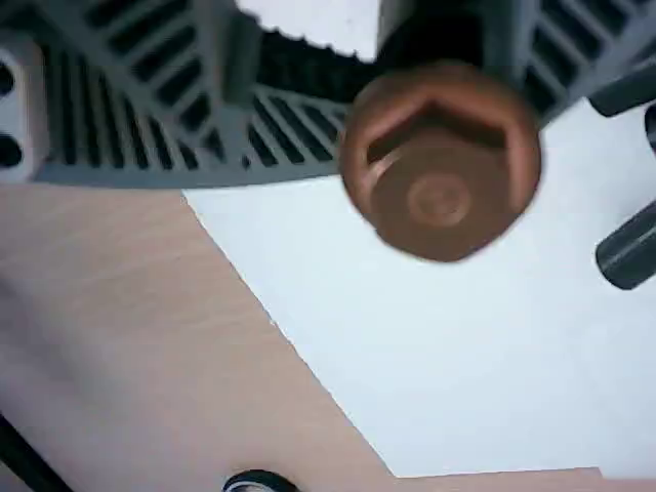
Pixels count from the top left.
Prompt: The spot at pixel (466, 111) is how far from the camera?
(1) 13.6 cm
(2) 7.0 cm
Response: 2

